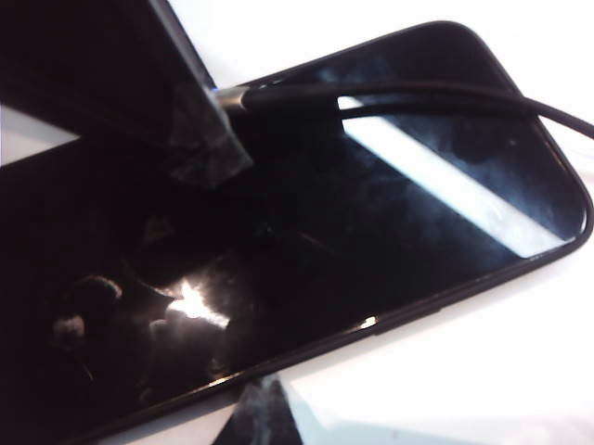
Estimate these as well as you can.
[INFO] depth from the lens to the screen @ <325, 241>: 10.5cm
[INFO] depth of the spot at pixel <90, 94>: 6.9cm
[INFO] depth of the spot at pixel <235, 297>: 10.1cm
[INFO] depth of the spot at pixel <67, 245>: 11.1cm
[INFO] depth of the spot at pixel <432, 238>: 10.4cm
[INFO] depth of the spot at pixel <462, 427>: 10.1cm
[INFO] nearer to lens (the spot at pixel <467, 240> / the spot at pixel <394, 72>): The spot at pixel <467, 240>
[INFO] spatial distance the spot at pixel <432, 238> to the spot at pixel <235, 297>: 5.0cm
